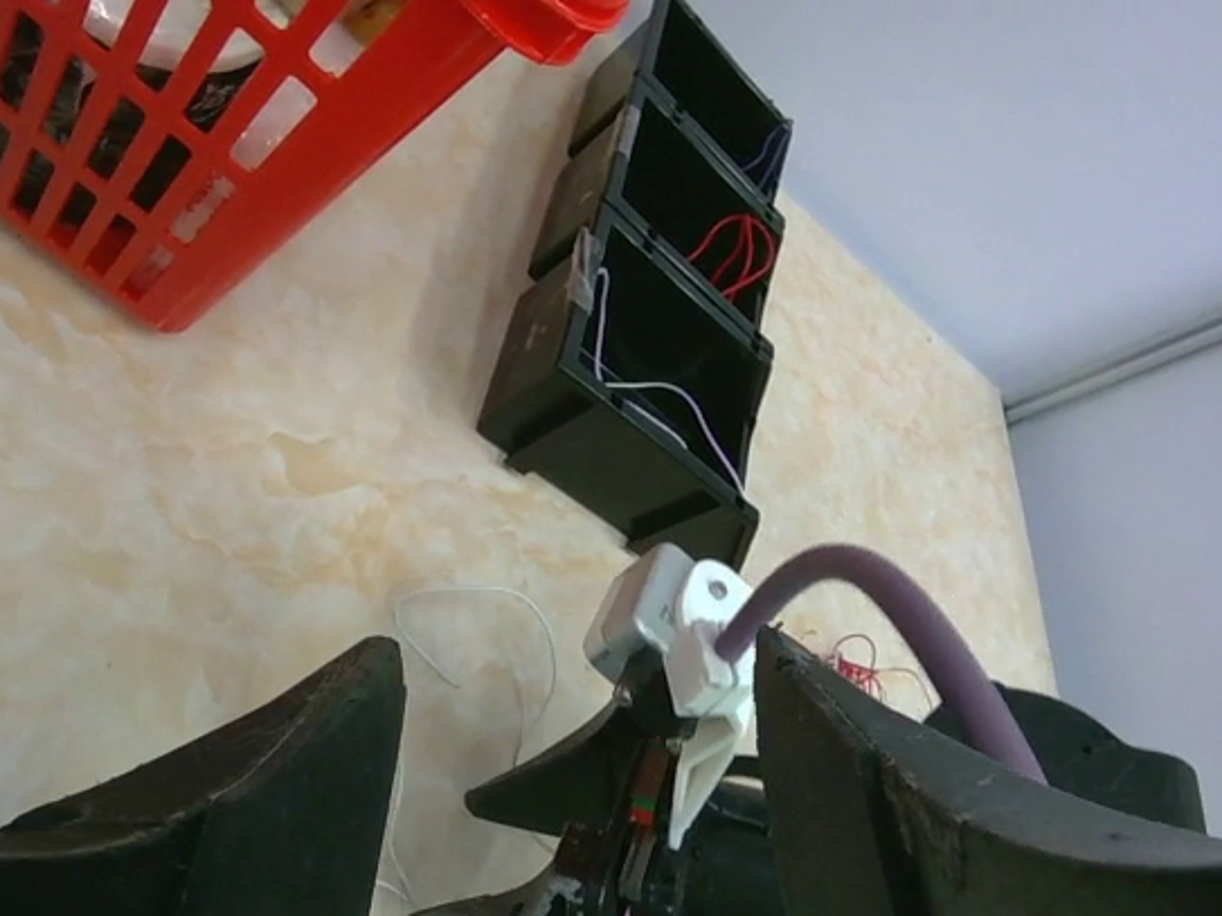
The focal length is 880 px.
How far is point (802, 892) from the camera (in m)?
0.116
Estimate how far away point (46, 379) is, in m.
0.315
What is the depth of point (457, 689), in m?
0.392
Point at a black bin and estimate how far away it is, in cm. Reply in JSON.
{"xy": [631, 451], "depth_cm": 42.5}
